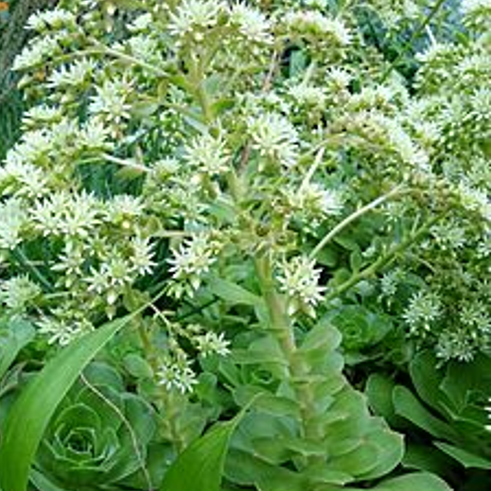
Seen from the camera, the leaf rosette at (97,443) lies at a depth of 31 inches.
